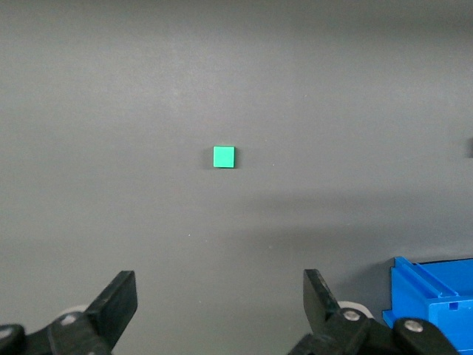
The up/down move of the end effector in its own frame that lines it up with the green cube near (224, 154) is 0.077 m up.
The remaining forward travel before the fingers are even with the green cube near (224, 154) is 0.343 m.
